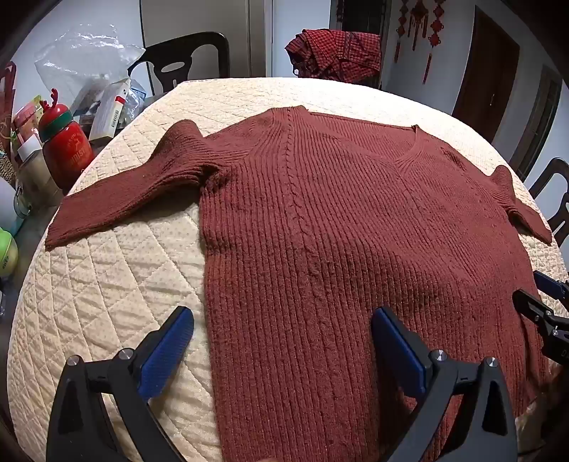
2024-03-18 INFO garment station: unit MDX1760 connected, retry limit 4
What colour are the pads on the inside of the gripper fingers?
Blue
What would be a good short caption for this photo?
Sweater laid out on a table
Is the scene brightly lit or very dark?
Brightly lit
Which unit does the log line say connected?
The log line says unit MDX1760 connected.
how far away is the quilted counter at (x=113, y=284) from the camera in this shot
Roughly is fine. Write numbers in words.
Twelve centimetres
